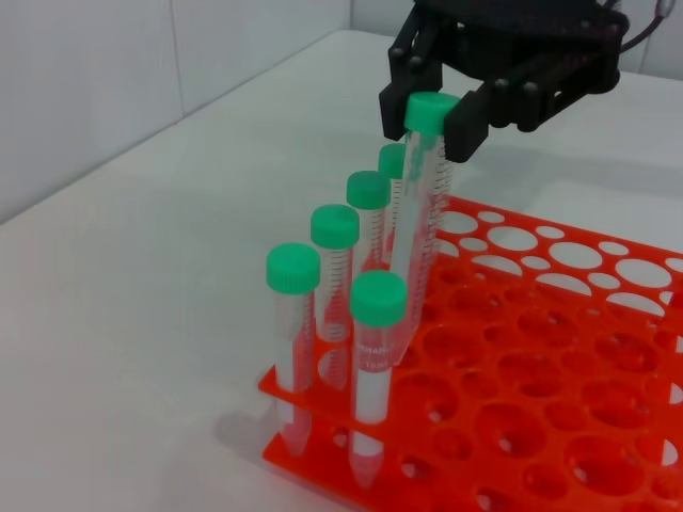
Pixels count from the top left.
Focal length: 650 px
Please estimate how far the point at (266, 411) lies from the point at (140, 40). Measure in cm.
36.5 cm
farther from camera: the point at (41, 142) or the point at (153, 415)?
The point at (41, 142)
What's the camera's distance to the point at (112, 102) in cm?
54.2 cm
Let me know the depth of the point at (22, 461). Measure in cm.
30.1 cm
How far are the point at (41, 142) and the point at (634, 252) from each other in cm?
41.4 cm
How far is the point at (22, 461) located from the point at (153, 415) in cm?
6.0 cm
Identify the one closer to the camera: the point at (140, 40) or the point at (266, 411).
The point at (266, 411)
